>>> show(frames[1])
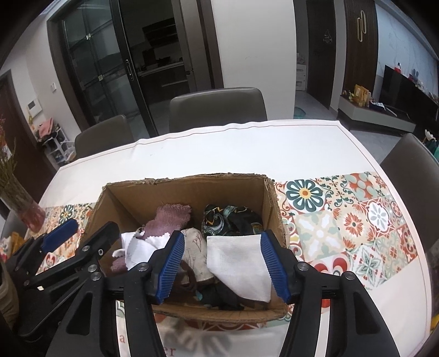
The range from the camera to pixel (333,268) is 23.0 cm.
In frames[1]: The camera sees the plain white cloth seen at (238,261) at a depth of 17.9 cm.
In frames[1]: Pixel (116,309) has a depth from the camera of 21.8 cm.
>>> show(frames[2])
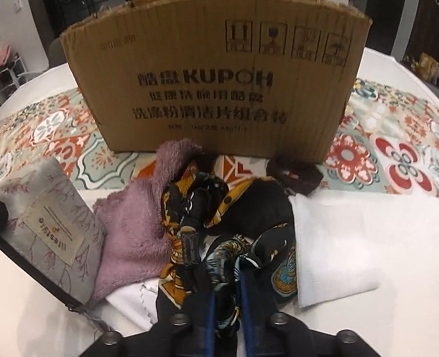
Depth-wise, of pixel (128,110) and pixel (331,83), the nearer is pixel (331,83).
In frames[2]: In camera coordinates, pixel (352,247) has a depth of 15.9 cm.
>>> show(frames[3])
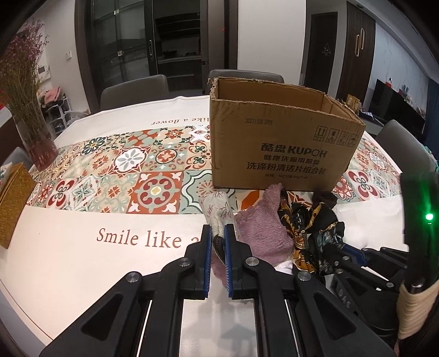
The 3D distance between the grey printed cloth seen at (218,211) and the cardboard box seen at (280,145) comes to 13.9 cm.
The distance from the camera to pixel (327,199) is 24.6 cm.
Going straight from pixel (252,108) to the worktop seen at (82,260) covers 32.7 cm.
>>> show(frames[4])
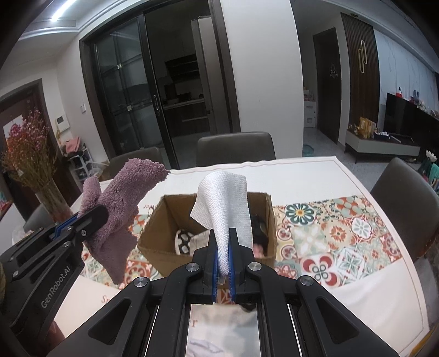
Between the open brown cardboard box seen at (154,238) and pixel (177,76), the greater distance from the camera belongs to pixel (177,76).
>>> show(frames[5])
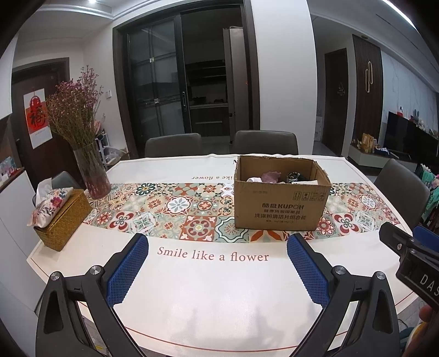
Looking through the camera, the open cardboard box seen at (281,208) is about 38.2 cm away.
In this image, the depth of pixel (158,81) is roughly 151.9 cm.
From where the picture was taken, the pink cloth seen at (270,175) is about 49.0 cm away.
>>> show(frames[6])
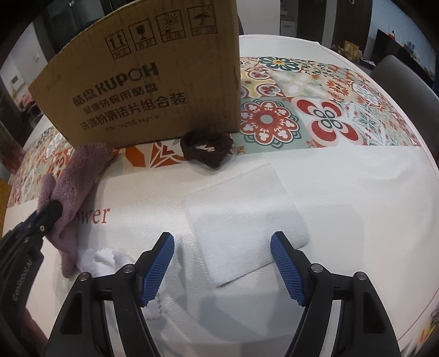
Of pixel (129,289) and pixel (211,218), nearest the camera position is pixel (129,289).
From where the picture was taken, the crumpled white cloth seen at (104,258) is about 11.0 cm away.
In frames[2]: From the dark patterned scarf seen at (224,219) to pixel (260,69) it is 10.9 cm.
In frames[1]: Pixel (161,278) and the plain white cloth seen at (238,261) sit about 12.2 cm from each other.
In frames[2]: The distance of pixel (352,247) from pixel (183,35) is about 20.5 cm.
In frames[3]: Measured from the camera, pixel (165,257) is 20.4 cm away.
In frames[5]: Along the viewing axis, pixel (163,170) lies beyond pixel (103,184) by 16.8 cm.
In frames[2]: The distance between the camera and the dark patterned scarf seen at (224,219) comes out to 15.1 cm.
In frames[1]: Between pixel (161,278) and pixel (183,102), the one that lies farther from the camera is pixel (183,102).
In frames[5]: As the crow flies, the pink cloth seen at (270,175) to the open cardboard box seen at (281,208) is 13.7 cm.
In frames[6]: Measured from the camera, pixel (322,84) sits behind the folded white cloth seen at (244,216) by 9.3 cm.
